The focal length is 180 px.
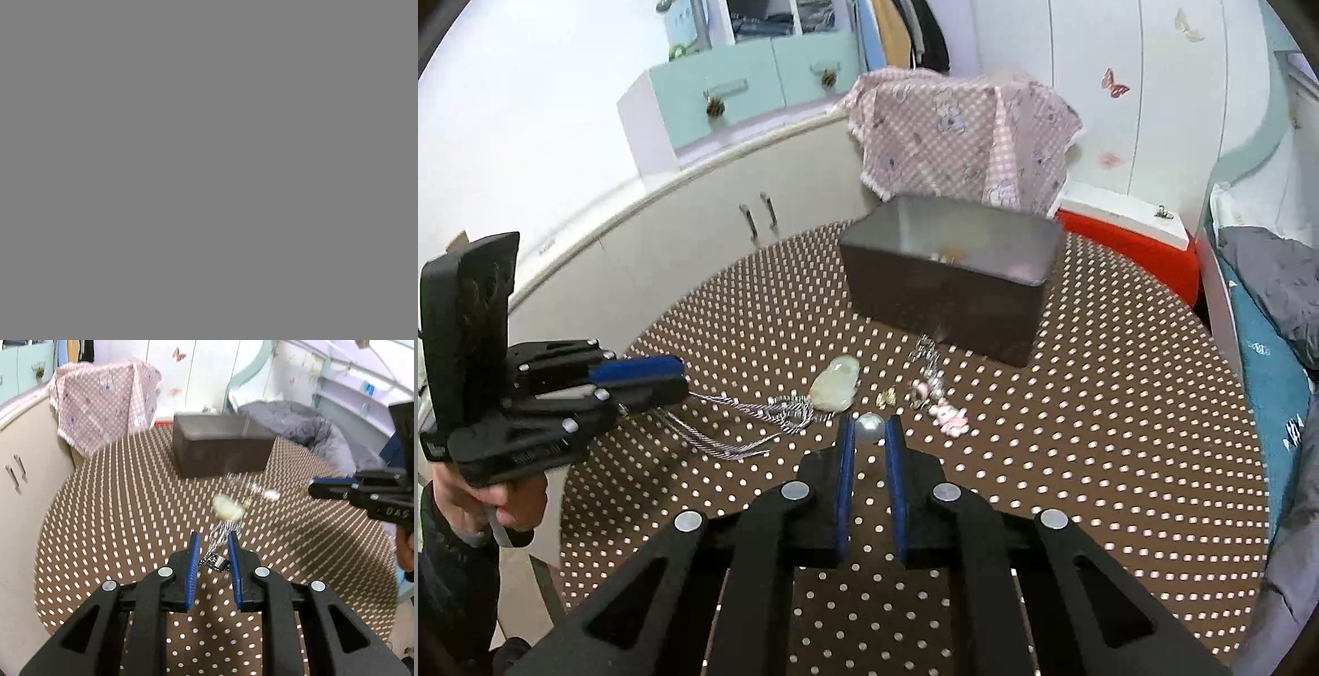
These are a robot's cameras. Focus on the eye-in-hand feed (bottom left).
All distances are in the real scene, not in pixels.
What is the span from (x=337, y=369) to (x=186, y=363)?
166.7 centimetres

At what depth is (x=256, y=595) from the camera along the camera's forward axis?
7.0 centimetres

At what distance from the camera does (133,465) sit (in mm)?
260

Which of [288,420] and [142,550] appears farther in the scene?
[288,420]

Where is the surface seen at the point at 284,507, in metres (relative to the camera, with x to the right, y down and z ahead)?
(0.106, 0.001, 0.236)

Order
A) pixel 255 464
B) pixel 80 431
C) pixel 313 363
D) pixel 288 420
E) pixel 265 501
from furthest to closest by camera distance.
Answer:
pixel 313 363, pixel 288 420, pixel 80 431, pixel 255 464, pixel 265 501

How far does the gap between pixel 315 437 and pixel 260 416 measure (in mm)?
456

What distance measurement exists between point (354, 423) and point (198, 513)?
201.8 cm

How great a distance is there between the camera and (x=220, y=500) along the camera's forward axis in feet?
0.76

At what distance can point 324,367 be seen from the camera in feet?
4.29

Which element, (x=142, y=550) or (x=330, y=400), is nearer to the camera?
(x=142, y=550)

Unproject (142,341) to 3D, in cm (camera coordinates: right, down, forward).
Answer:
(-54.0, -130.7, 94.2)

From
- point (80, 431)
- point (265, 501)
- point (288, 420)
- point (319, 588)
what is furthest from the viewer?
point (288, 420)

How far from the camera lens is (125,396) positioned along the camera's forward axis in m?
0.71

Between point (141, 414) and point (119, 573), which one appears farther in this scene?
point (141, 414)

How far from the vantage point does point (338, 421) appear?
1.47 meters

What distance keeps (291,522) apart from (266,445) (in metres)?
0.12

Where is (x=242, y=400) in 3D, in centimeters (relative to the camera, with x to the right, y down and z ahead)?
(31.1, -94.8, 140.1)

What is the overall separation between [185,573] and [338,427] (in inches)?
64.54

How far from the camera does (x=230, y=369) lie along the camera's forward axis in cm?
131.8

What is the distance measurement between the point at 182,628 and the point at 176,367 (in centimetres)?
168.9

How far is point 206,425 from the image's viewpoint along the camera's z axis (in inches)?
9.20

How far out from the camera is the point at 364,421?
1131 mm
